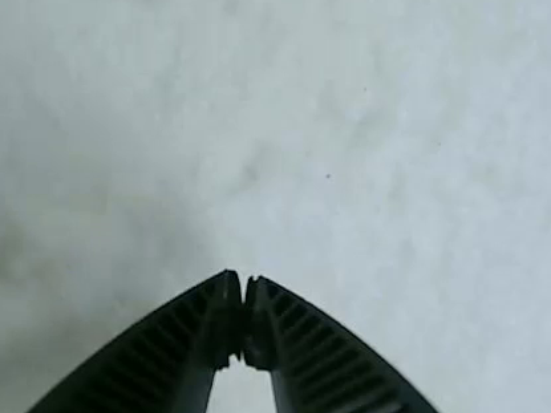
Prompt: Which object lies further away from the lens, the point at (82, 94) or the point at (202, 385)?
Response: The point at (82, 94).

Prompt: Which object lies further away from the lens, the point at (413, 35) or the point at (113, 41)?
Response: The point at (413, 35).

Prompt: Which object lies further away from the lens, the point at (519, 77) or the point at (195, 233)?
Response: The point at (519, 77).

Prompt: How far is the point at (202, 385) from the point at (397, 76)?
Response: 10.7 cm.

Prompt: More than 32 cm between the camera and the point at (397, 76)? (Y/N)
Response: N.

